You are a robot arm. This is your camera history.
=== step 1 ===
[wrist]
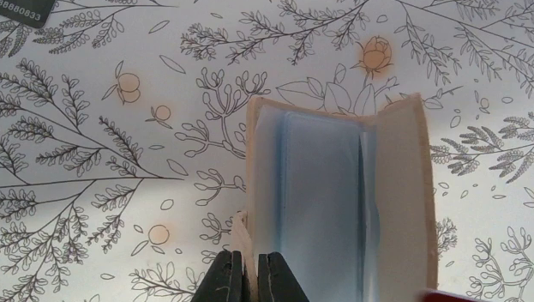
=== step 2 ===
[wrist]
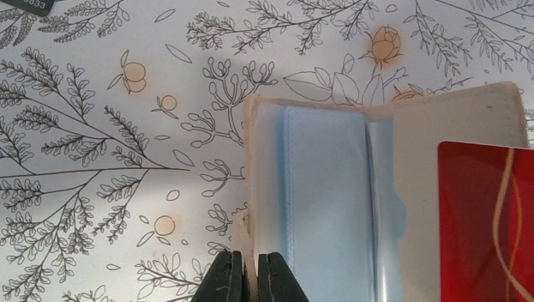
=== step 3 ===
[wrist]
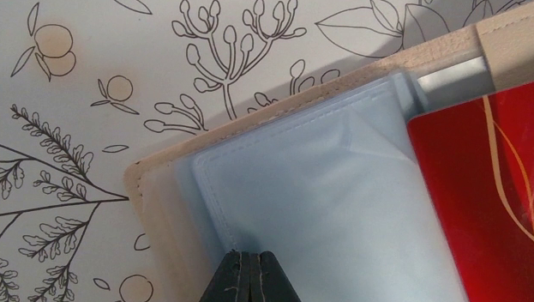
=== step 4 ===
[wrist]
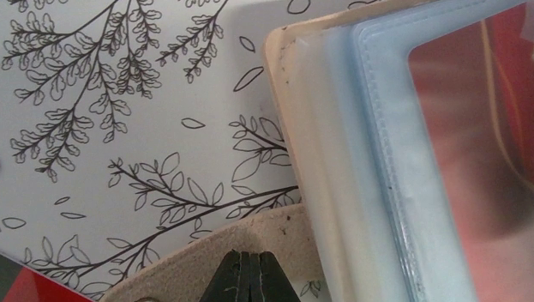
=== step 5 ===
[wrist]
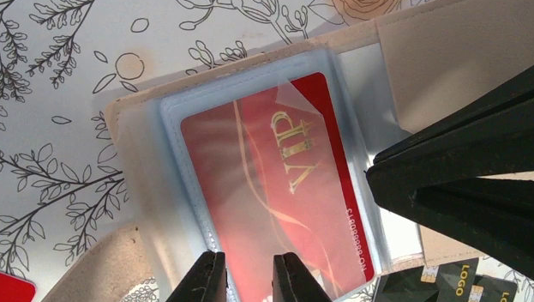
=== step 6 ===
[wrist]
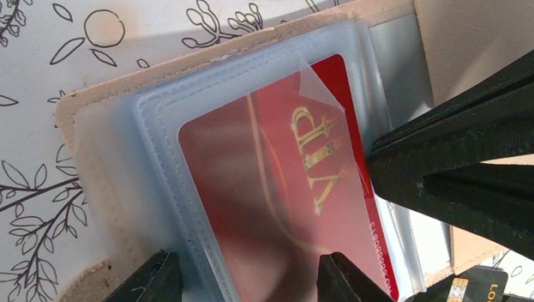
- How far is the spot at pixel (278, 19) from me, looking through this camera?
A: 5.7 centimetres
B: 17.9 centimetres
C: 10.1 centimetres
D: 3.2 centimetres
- C
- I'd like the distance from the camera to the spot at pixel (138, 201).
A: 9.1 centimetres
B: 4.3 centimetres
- A
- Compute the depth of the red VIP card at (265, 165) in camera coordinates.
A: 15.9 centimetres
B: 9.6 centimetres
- B
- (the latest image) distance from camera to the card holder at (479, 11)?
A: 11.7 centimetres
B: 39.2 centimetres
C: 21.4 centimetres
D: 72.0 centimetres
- A
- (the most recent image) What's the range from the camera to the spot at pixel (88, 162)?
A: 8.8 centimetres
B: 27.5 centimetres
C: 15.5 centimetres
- A
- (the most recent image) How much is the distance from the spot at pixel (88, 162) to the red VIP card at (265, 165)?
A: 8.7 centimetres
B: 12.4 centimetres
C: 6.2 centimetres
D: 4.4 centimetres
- D
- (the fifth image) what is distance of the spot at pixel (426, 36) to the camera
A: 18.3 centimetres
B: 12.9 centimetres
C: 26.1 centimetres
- B
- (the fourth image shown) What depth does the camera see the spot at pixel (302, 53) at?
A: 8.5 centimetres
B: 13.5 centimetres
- A
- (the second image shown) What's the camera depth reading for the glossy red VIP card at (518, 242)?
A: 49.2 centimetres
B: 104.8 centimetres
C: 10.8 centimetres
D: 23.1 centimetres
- C
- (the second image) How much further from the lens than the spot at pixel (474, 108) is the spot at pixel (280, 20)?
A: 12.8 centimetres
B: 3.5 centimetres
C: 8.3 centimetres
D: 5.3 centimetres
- D
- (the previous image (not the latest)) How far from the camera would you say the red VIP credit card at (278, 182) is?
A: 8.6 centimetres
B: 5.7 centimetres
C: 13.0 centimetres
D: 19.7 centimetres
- C
